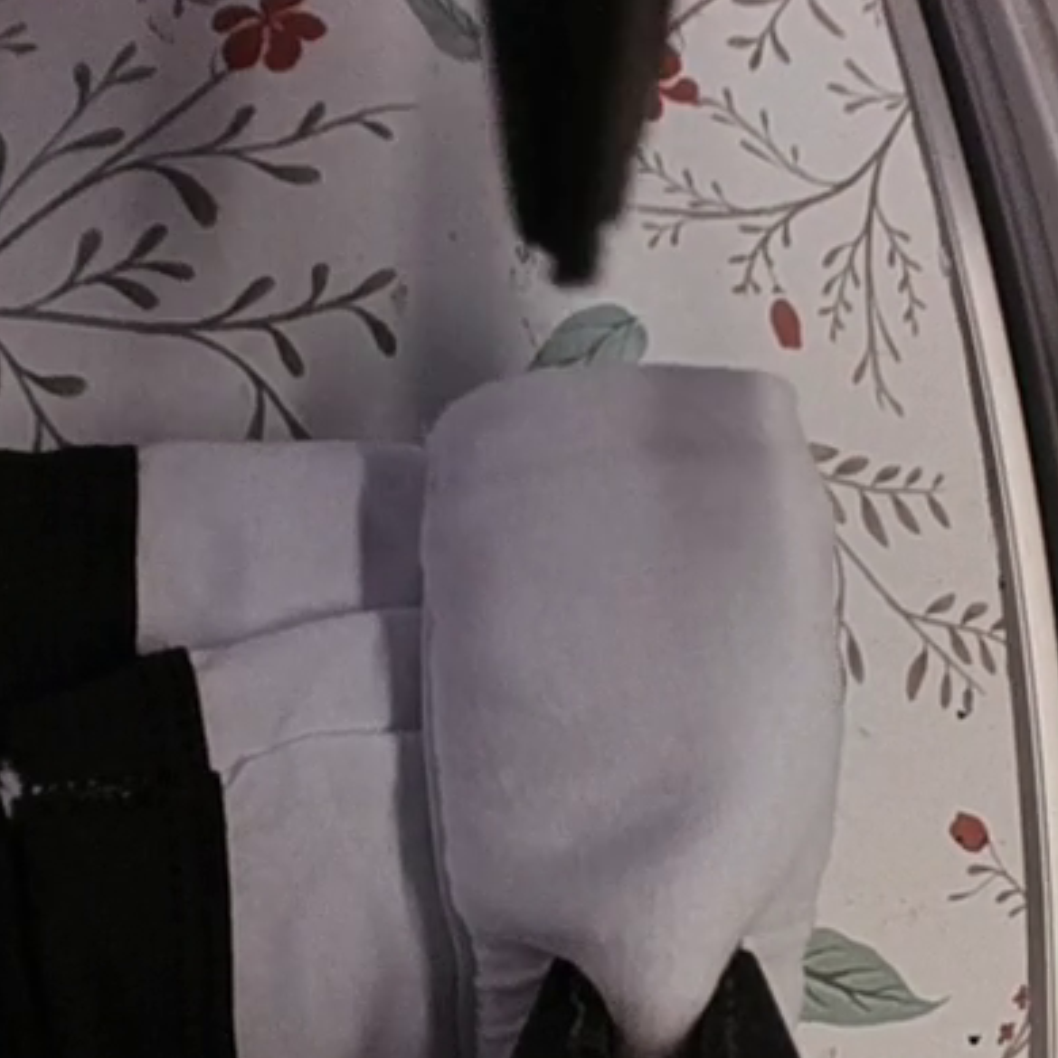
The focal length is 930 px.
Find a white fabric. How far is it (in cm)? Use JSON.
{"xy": [633, 671], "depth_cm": 8.4}
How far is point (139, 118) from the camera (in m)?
0.11
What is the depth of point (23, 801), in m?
0.08
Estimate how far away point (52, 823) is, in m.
0.08
